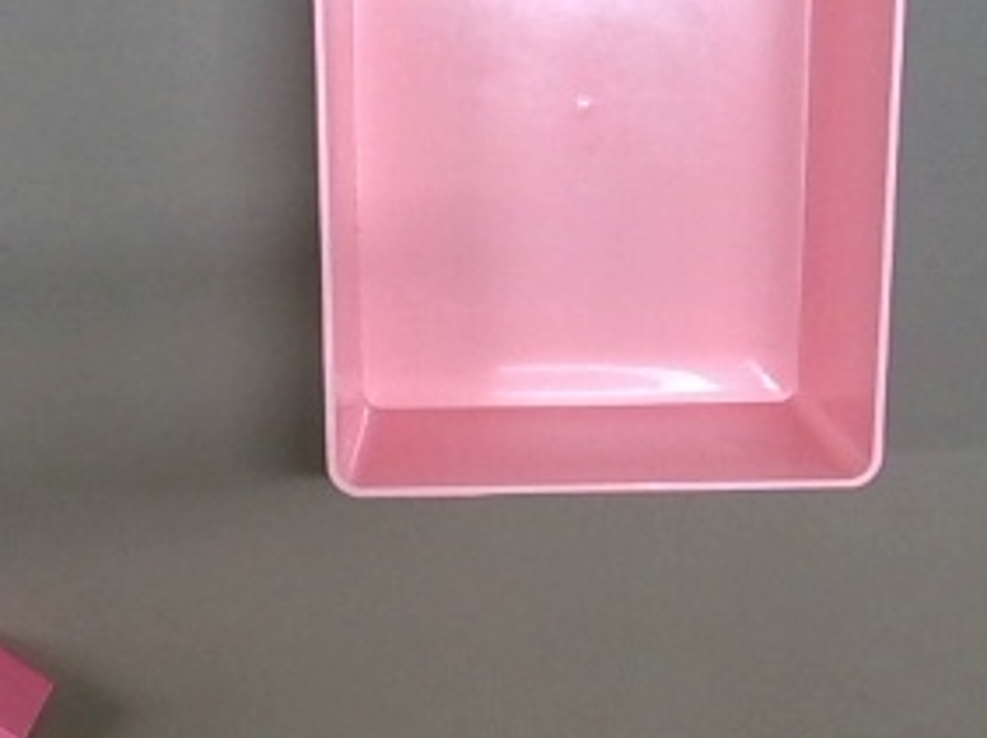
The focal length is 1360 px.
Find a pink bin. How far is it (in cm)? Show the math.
Pixel: (866, 103)
Endpoints: (320, 109), (897, 101)
Size in the image = sqrt((897 - 320)**2 + (109 - 101)**2) = 577 px
Physical size ~ 25.4 cm
Distance = focal length * physical size / size in the image = 1360 * 25.4 / 577 = 59.9 cm
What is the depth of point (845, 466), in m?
0.600
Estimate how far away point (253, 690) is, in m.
0.715
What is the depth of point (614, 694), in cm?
71.6
